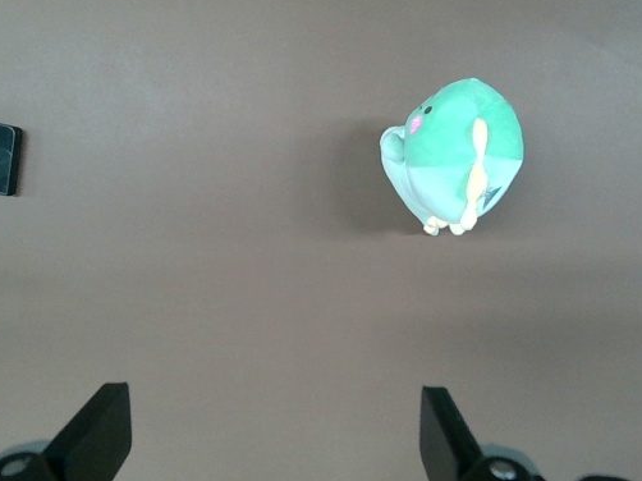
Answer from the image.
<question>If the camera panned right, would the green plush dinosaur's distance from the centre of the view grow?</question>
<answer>No.</answer>
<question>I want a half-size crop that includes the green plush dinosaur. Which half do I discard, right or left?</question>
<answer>Left.</answer>
